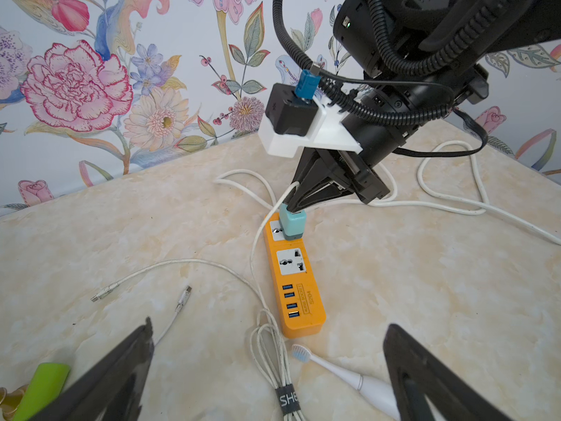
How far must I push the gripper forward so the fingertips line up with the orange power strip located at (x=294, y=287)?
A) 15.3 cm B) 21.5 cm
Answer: A
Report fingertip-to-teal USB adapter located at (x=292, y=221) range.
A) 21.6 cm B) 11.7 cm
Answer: A
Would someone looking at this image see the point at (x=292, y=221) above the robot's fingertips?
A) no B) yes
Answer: B
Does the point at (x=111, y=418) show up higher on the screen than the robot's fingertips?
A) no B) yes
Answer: A
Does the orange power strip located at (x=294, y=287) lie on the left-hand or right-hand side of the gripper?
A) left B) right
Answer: B
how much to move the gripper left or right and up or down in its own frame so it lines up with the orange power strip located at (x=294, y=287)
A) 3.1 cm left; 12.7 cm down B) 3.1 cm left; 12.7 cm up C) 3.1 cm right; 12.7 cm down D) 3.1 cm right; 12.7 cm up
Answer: C
